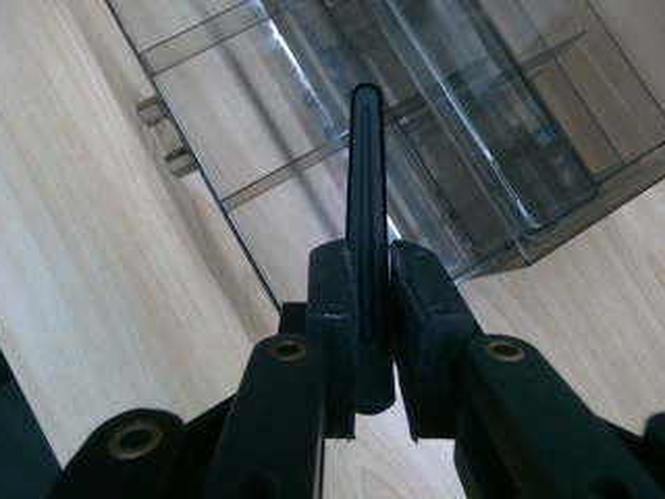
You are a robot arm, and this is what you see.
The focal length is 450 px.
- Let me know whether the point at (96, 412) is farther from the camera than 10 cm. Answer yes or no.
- yes
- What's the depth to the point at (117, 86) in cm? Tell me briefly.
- Its depth is about 26.8 cm.
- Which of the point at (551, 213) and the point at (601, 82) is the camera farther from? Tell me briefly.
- The farther one is the point at (601, 82).
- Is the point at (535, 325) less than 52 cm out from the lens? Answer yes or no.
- yes
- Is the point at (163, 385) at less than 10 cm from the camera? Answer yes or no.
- no
